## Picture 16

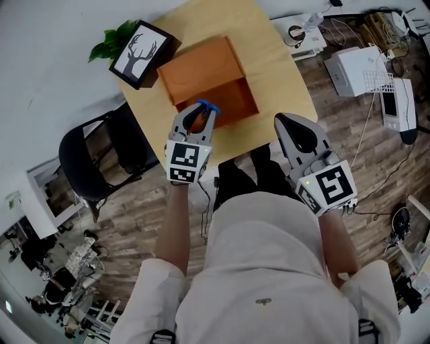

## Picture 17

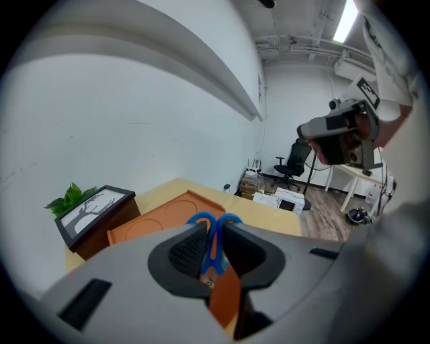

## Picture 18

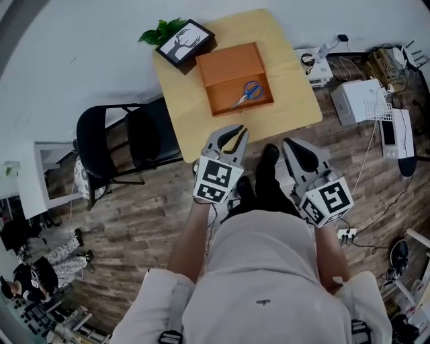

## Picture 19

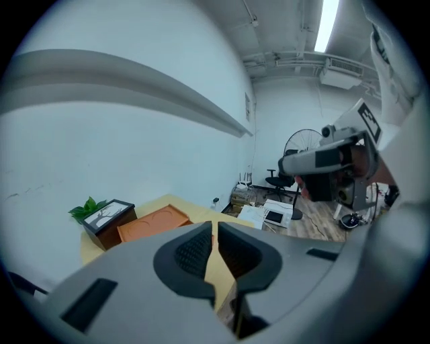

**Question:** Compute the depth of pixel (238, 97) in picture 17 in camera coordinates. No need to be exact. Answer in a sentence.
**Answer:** Along the camera's viewing axis, pixel (238, 97) in picture 17 is 109 centimeters out.

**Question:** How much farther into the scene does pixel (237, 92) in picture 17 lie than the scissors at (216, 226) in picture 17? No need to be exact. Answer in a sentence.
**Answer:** The distance from the camera to pixel (237, 92) in picture 17 exceeds that to the scissors at (216, 226) in picture 17 by 83 centimeters.

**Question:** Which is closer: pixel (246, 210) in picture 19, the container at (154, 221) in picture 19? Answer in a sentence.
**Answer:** Of pixel (246, 210) in picture 19 and the container at (154, 221) in picture 19, the lower depth value goes to the container at (154, 221) in picture 19.

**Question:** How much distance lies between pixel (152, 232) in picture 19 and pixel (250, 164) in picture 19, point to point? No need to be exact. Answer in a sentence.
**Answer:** Pixel (152, 232) in picture 19 and pixel (250, 164) in picture 19 are 287 centimeters apart.

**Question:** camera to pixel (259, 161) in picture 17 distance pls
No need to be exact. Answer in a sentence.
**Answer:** Pixel (259, 161) in picture 17 has a depth from the camera of 212 centimeters.

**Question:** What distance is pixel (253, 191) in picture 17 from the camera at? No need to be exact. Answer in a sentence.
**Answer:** From the look of it, pixel (253, 191) in picture 17 is 175 centimeters from the camera.

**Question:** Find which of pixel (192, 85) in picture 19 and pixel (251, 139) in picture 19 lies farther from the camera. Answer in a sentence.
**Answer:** Between pixel (251, 139) in picture 19 and pixel (192, 85) in picture 19, the one that lies farther from the camera is pixel (251, 139) in picture 19.

